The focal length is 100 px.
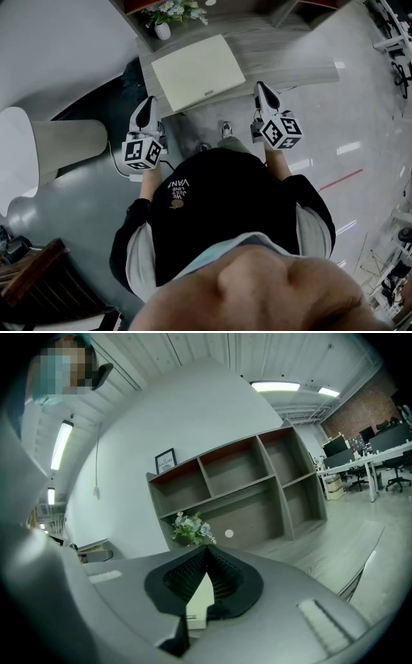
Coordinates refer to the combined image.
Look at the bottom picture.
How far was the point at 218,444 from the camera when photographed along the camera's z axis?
1.846 ft

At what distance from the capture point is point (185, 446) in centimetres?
60.1

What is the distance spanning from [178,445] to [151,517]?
54.6 cm

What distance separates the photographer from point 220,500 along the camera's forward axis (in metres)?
0.540

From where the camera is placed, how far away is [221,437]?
559 mm

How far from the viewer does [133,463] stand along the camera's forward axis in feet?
2.233

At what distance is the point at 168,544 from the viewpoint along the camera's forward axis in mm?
470

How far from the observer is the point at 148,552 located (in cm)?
65.2

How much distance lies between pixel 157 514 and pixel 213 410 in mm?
792

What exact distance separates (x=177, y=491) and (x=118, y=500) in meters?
0.647

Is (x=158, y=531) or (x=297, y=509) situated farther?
(x=158, y=531)

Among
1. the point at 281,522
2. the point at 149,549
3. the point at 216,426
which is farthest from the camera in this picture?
the point at 149,549

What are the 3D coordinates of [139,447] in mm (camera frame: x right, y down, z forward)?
(-579, -427, 674)

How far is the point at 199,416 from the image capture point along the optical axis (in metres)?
0.587

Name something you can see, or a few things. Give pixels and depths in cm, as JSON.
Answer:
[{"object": "shelf", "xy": [257, 507], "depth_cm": 51.6}]

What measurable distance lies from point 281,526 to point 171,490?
69.5 centimetres

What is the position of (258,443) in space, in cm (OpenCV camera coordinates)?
(25.0, -26.7, 41.1)

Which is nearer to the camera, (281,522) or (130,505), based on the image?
(281,522)
